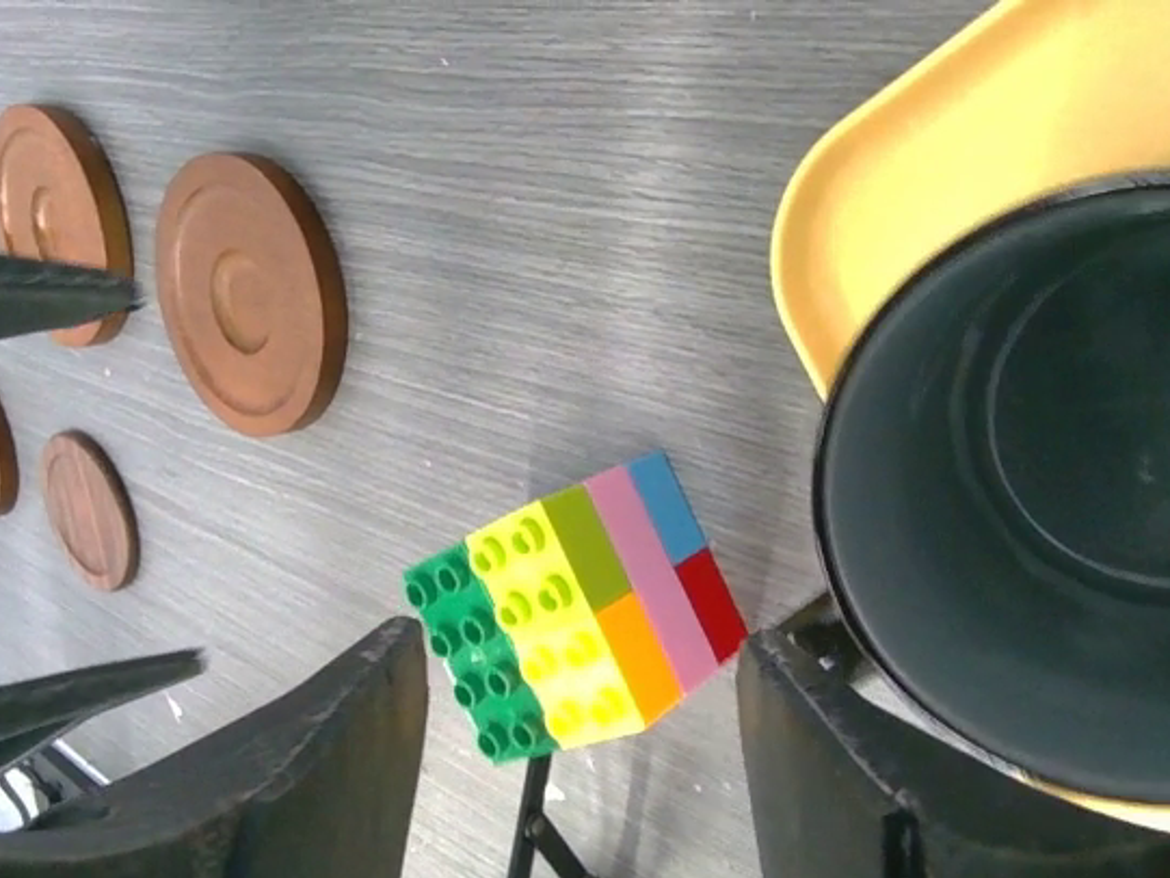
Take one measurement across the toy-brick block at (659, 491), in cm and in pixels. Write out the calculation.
Real size ≈ 3.1 cm
Edges: (644, 458), (689, 554)
Apparent size = √((689 − 644)² + (554 − 458)²) = 106 px
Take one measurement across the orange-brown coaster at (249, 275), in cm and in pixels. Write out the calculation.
Real size ≈ 10.6 cm
Edges: (211, 154), (290, 428)
Apparent size = √((290 − 211)² + (428 − 154)²) = 285 px
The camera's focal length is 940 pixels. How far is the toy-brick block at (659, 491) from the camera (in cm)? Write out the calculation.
Depth = focal length × real size ÷ apparent size = 940 × 3.1 ÷ 106 = 27.5 cm
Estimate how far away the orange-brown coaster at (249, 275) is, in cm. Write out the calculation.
Depth = focal length × real size ÷ apparent size = 940 × 10.6 ÷ 285 = 35.0 cm
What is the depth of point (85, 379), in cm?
47.8
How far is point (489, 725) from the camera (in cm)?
27.0
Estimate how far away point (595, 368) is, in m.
0.285
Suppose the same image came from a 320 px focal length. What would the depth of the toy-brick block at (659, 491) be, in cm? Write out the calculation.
Depth = focal length × real size ÷ apparent size = 320 × 3.1 ÷ 106 = 9.4 cm
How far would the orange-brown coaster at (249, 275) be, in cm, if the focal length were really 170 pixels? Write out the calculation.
Depth = focal length × real size ÷ apparent size = 170 × 10.6 ÷ 285 = 6.3 cm
